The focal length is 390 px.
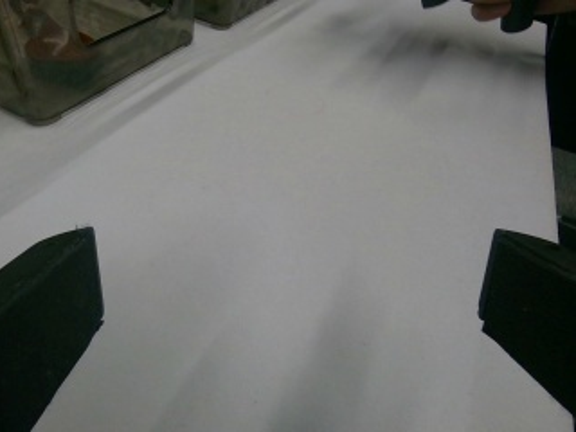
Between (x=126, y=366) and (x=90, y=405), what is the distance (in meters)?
0.016

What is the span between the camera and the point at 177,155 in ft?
0.679

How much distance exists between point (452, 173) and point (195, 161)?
153mm

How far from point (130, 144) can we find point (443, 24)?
370 millimetres

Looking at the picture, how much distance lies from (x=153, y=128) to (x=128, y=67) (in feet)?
0.182

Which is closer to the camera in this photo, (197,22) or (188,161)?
(188,161)

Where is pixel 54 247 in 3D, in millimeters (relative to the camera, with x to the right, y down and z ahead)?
(-46, 6, 73)

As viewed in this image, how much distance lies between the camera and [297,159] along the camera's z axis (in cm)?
22.4

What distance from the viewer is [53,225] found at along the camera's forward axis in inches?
6.33

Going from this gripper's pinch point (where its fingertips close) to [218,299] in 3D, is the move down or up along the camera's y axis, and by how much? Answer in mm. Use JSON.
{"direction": "down", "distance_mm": 26}

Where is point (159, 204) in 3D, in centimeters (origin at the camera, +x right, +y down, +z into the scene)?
(-6.1, -0.6, 18.1)

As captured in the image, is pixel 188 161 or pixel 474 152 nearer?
pixel 188 161

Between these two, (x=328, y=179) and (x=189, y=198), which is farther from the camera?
(x=328, y=179)

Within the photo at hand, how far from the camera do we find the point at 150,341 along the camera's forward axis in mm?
137

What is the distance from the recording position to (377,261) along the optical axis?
184mm

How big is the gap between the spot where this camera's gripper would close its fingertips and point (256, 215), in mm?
77

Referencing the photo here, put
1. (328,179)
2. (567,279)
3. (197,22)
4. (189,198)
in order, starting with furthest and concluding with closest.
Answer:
1. (197,22)
2. (328,179)
3. (189,198)
4. (567,279)

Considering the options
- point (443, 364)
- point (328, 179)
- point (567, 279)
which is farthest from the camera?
point (328, 179)

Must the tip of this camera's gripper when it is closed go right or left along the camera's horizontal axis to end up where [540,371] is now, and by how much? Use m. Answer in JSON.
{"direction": "right", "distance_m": 0.045}

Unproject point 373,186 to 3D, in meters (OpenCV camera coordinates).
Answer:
(0.047, -0.016, 0.220)

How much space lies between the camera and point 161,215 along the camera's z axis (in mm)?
177

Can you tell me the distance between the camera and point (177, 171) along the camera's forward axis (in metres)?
0.198

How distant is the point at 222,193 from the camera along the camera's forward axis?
0.637 ft

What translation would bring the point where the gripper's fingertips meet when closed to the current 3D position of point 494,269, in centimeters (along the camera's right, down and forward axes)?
(4.1, 0.3, -3.3)

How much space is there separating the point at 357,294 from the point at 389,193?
72 millimetres

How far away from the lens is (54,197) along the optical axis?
0.563 feet

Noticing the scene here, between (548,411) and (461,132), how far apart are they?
183mm
